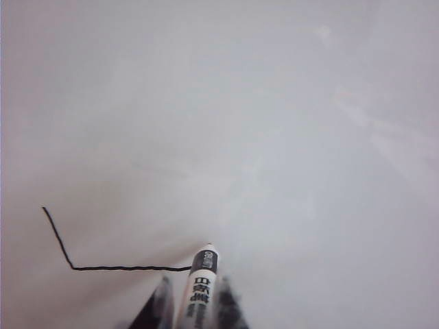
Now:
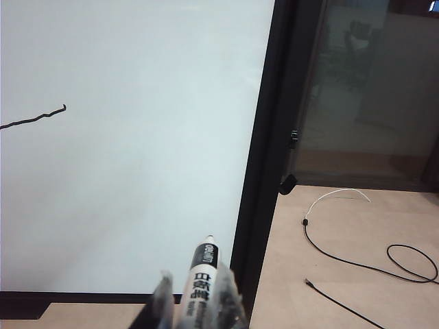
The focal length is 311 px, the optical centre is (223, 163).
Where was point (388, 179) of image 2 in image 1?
out of view
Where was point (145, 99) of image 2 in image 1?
[331, 281]
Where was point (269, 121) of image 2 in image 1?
out of view
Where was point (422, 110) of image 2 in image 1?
out of view
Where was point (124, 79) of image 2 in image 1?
[307, 250]
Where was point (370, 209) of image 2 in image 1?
out of view
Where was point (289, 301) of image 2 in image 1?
out of view
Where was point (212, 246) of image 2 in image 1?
on the gripper
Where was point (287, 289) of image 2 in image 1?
out of view
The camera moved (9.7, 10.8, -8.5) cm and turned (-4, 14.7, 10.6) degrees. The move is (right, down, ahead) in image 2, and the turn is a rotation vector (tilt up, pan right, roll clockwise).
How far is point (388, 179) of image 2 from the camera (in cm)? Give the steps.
Same point in image 1: out of view, so can't triangulate
Estimated depth ≈ 232.6 cm
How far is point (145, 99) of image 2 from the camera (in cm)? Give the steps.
Same point in image 1: (331, 281)
Lens distortion: small
Corrected for the turn = (331, 281) rotated by (4, -14.7, -10.6) degrees = (262, 238)
Parallax in y = 238 − 99 = 139 px
Pixels from centre = 238 − 163 = 75 px
Depth = (focal length × move down − pixels from centre × move ahead) / parallax = (311 × 10.8 − 75 × (-8.5)) / 139 = (3358.8 − (-637.5)) / 139 = 3996.3 / 139 = 28.8 cm
